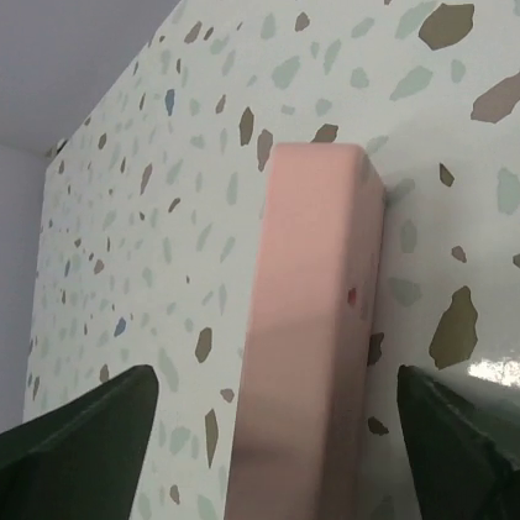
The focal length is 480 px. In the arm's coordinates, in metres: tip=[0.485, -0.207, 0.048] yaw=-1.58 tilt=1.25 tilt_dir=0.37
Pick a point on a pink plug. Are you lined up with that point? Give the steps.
Pink plug: at (308, 342)
Spot straight below the gripper: (276, 376)
Offset right in the picture ≈ 0.020 m
Offset up in the picture ≈ 0.007 m
Picture right, in the arm's axes = (cos(yaw), sin(yaw)) = (cos(-1.58), sin(-1.58)) = (-0.009, -1.000)
Picture up, in the arm's axes = (-sin(yaw), cos(yaw)) = (1.000, -0.009)
Move = offset right * picture right + offset up * picture up = 0.020 * (-0.009, -1.000) + 0.007 * (1.000, -0.009) = (0.007, -0.020) m
Goal = tip + move = (0.485, -0.207) + (0.007, -0.020) = (0.492, -0.227) m
Distance to move = sqrt(0.007^2 + (-0.020)^2) = 0.021 m
Lined up (within 0.02 m)? 0.021 >= 0.02, so no
